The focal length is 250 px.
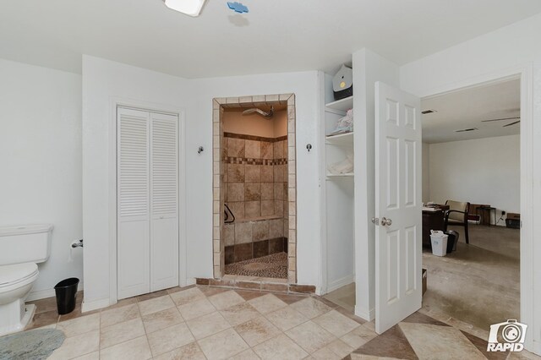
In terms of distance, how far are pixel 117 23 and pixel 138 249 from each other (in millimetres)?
2073

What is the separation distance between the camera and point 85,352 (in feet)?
5.83

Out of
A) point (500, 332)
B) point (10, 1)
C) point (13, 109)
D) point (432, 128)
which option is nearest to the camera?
point (10, 1)

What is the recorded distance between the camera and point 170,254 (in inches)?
110

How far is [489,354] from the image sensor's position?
1731 millimetres

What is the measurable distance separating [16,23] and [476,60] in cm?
362

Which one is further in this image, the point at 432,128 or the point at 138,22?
the point at 432,128

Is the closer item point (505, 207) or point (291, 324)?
point (291, 324)

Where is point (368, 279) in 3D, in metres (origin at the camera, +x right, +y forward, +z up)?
(0.87, 2.21, -0.88)

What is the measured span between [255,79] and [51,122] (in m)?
2.20

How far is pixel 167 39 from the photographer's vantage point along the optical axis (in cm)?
210

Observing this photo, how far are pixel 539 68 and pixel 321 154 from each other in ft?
5.60

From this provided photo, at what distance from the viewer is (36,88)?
254cm

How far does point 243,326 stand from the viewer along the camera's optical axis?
2082mm

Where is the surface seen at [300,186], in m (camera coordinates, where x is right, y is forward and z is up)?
(0.33, 2.72, -0.07)

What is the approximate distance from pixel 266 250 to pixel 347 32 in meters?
3.16

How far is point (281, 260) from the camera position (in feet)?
12.3

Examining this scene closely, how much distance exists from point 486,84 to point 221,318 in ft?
9.74

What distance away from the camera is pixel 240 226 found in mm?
3836

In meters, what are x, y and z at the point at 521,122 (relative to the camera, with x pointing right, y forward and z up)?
(1.89, 1.88, 0.44)

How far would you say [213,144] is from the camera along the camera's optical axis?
9.42 ft

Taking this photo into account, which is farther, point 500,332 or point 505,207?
point 505,207

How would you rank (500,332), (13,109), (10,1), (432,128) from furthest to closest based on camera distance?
(432,128) → (13,109) → (500,332) → (10,1)
